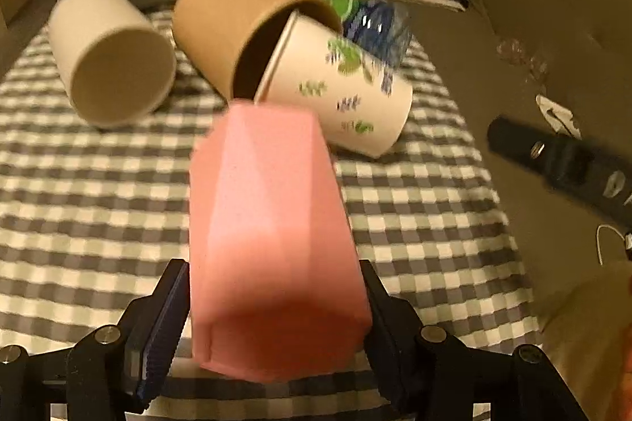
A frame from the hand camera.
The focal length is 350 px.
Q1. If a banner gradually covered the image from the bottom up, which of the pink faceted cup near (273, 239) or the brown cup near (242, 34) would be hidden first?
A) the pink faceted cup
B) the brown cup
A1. A

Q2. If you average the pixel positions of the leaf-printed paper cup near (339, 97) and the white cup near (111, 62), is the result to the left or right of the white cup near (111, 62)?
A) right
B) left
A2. A

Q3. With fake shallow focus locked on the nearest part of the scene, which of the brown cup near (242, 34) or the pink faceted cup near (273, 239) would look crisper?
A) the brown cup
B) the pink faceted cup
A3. B

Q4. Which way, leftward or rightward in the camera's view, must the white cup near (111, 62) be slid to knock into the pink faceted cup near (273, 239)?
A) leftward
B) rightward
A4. B

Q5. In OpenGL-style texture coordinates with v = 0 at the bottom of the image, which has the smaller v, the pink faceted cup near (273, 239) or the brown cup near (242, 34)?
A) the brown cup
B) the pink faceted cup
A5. B

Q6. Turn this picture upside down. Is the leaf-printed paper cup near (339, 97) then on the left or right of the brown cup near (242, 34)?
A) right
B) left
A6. B

